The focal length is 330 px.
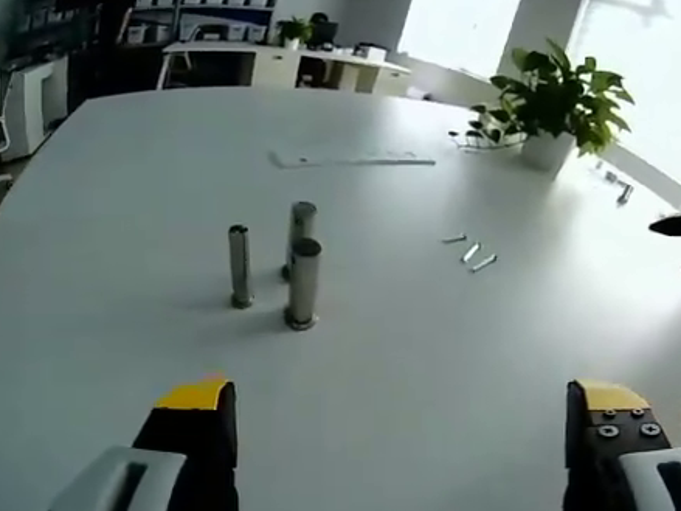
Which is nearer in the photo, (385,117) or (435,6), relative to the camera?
(385,117)

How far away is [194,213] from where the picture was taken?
322 mm

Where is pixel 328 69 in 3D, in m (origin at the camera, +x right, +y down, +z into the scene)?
(-0.225, -2.250, 3.562)

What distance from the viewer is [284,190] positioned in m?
0.393

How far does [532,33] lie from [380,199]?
112.31 inches

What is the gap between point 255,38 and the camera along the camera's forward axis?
417.6cm

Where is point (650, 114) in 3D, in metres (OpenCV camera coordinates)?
(2.128, -1.000, 1.363)

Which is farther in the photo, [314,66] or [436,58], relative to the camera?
[314,66]

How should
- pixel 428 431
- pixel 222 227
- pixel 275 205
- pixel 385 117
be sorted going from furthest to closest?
pixel 385 117, pixel 275 205, pixel 222 227, pixel 428 431

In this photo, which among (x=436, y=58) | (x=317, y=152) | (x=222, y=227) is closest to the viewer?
(x=222, y=227)

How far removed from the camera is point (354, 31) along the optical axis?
447.3 cm

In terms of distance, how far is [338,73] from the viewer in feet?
10.878

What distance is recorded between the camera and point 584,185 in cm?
75.4

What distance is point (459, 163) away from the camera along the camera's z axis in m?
0.601

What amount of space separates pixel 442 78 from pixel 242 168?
11.445ft

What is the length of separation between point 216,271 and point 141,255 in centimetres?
7.8

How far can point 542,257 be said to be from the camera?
37.0 cm

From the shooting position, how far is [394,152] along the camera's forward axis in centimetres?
57.2

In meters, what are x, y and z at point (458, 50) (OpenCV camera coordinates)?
(1.199, -2.232, 2.901)

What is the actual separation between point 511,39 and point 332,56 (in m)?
1.710

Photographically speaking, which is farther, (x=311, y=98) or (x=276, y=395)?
(x=311, y=98)

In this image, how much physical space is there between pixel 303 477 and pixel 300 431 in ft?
0.096

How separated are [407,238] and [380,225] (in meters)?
0.033
